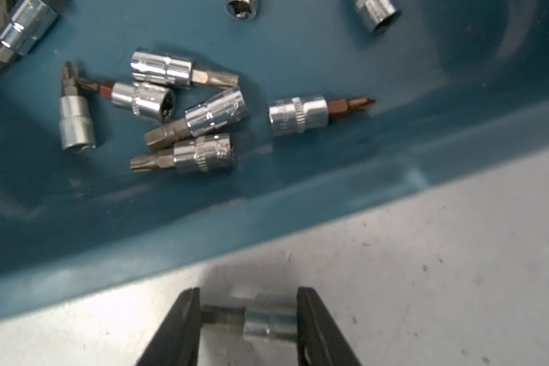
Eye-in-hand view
Is the dark teal storage box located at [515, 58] positioned less than 20 cm from the arm's fingertips?
Options: No | Yes
Answer: Yes
